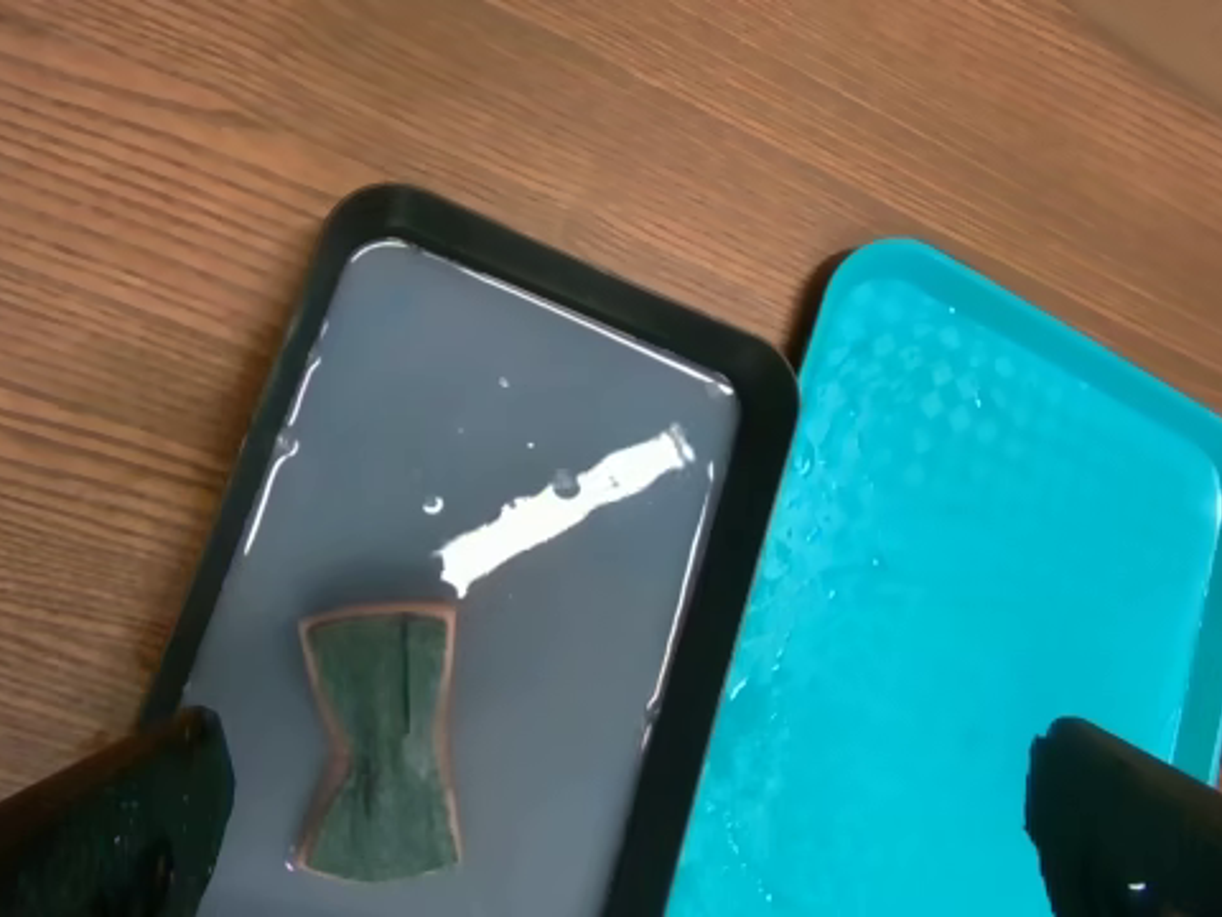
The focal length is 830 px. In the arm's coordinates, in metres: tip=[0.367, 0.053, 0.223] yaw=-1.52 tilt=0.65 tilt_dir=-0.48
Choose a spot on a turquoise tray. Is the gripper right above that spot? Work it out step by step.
Turquoise tray: at (986, 587)
Where the gripper would land: (421, 609)
Gap right in the picture ~ 0.268 m
Gap up in the picture ~ 0.002 m
Picture right, in the arm's axes = (cos(yaw), sin(yaw)) = (cos(-1.52), sin(-1.52)) = (0.051, -0.999)
Picture up, in the arm's axes = (-sin(yaw), cos(yaw)) = (0.999, 0.051)
Move = gap right * picture right + gap up * picture up = 0.268 * (0.051, -0.999) + 0.002 * (0.999, 0.051) = (0.016, -0.268) m
Target = tip + move = (0.367, 0.053) + (0.016, -0.268) = (0.383, -0.215) m
Distance to move = sqrt(0.016**2 + (-0.268)**2) = 0.268 m
Lined up (within 0.02 m)? 0.268 >= 0.02, so no
